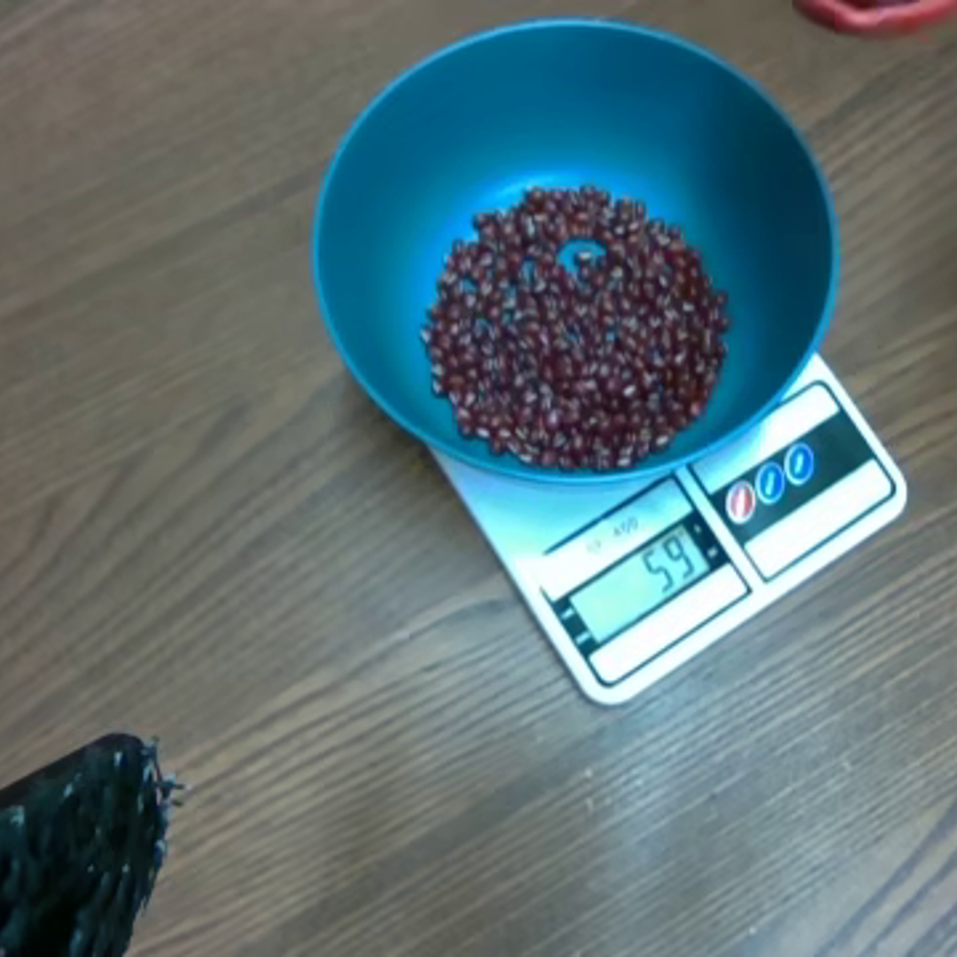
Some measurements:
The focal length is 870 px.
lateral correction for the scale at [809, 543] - Right
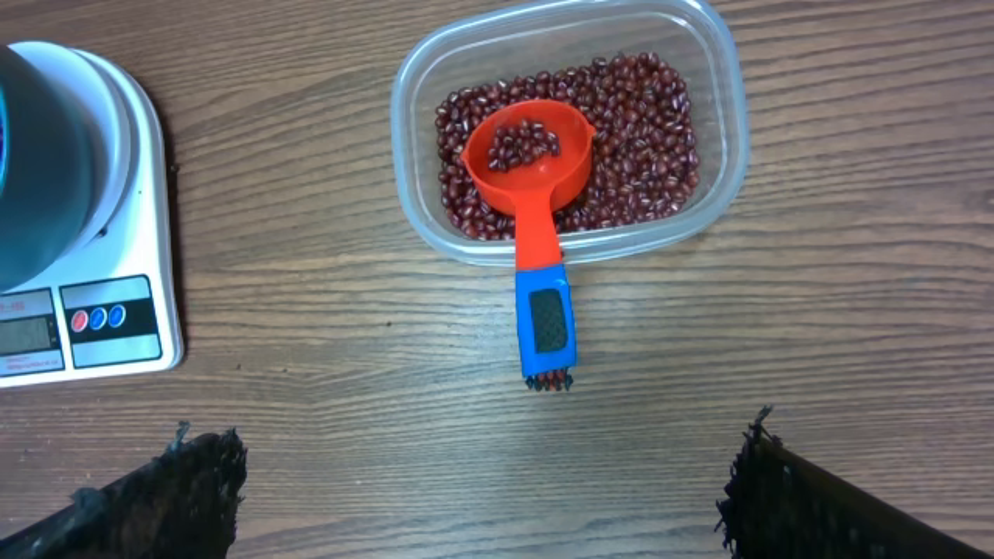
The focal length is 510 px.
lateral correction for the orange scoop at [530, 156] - Right
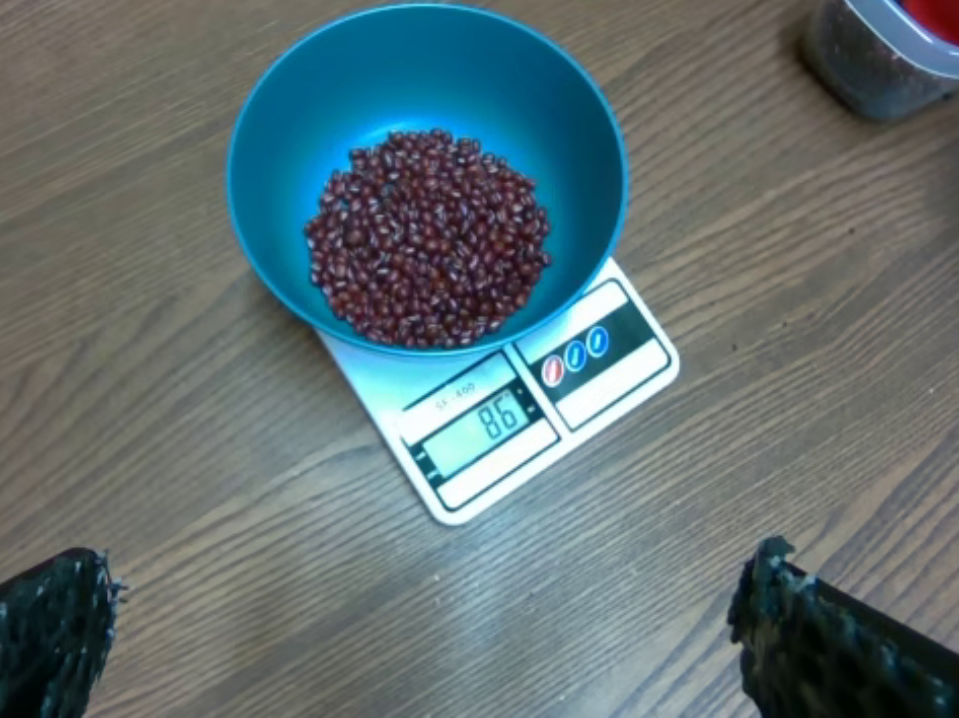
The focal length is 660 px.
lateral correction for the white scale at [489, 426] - Right
